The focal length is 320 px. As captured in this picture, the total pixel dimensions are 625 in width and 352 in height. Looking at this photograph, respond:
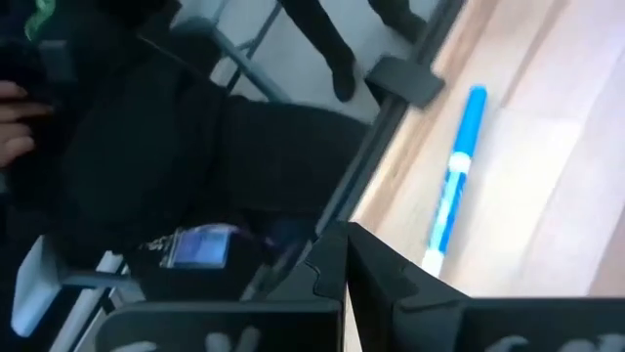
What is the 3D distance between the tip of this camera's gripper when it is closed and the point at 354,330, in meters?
0.111

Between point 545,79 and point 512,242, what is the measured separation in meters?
0.096

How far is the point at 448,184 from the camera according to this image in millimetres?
184

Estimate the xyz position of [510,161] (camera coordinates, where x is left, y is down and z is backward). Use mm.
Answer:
(-111, -9, -177)

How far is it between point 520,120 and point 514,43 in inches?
2.14

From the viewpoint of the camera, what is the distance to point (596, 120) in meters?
0.162

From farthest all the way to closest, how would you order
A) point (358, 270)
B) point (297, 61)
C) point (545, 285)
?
point (297, 61), point (545, 285), point (358, 270)

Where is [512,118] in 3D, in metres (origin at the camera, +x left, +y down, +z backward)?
(-0.116, -0.034, -0.184)

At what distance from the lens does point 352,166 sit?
22.7cm

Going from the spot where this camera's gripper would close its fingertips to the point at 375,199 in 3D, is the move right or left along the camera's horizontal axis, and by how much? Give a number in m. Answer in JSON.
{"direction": "right", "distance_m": 0.031}

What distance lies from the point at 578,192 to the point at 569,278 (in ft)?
0.140

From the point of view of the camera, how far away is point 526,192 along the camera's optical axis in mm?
168

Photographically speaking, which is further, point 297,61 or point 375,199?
point 297,61

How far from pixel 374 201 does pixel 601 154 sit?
120 millimetres

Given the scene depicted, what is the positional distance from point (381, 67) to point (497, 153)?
10.1 cm

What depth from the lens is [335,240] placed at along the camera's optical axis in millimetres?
88

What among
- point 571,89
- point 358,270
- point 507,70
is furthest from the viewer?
point 507,70

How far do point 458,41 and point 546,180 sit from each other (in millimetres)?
111

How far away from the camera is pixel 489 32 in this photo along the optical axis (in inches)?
8.19

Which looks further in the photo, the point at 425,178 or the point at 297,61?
the point at 297,61

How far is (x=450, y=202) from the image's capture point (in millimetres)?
181

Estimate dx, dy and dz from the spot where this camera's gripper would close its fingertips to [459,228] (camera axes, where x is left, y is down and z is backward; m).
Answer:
(-0.072, 0.010, -0.070)

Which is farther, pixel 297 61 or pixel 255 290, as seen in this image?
pixel 297 61

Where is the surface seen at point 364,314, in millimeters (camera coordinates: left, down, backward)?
(-13, 34, -80)

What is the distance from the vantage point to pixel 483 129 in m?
0.190

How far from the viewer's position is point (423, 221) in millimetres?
191

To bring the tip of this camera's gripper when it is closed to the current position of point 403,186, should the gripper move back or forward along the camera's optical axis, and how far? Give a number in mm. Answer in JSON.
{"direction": "forward", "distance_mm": 95}
